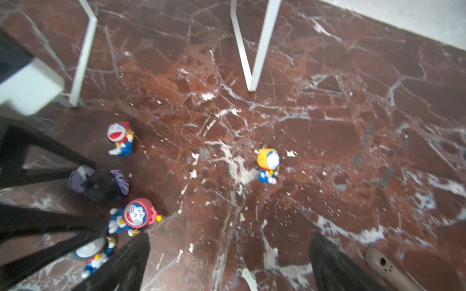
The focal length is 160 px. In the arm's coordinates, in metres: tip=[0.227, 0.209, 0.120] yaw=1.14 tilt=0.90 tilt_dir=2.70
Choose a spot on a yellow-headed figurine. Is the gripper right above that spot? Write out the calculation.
Yellow-headed figurine: pixel (267, 157)
Where the gripper would land: (224, 233)
Offset right in the picture ≈ 0.055 m
Offset up in the picture ≈ 0.081 m
Picture right, in the arm's axes = (cos(yaw), sin(yaw)) = (cos(1.14), sin(1.14)) = (0.418, 0.909)
Picture up, in the arm's axes = (-sin(yaw), cos(yaw)) = (-0.909, 0.418)
Move = offset right × picture right + offset up × picture up = 0.055 × (0.418, 0.909) + 0.081 × (-0.909, 0.418) = (-0.051, 0.084) m
Goal = tip + move = (0.227, 0.209) + (-0.051, 0.084) = (0.176, 0.293) m
Distance to move = √((-0.051)² + 0.084²) = 0.098 m
Lined up (within 0.02 m)? 0.098 ≥ 0.02, so no
